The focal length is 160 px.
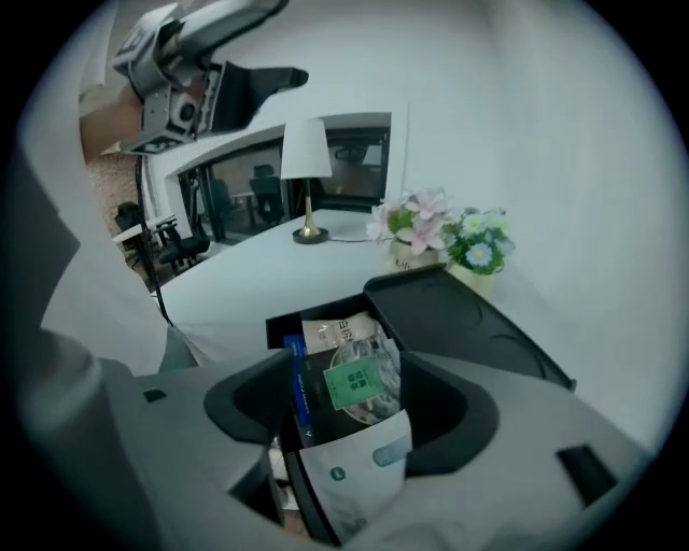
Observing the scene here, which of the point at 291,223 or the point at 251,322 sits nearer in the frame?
the point at 251,322

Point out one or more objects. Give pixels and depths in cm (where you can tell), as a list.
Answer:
- green-labelled packet (360,379): 13.3 cm
- white packet (355,474)

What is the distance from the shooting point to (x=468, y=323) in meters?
0.153

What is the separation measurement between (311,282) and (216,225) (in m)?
2.819

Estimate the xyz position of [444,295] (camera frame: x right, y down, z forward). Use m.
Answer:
(0.130, 0.031, 0.194)

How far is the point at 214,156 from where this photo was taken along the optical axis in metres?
1.394

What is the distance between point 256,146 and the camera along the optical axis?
4.302 feet

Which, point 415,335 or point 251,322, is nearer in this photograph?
point 415,335

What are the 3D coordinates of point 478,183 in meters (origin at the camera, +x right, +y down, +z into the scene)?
(0.738, -0.495, 0.685)

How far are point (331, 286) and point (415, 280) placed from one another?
0.551 ft

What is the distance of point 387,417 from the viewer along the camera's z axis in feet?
0.359

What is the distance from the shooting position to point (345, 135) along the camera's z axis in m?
1.022

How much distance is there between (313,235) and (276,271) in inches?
8.23

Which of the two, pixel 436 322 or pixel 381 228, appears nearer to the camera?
pixel 436 322

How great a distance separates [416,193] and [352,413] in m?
0.329

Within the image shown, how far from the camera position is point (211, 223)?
2064 millimetres

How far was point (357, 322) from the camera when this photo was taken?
0.191m

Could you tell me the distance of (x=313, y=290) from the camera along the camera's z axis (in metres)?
0.316
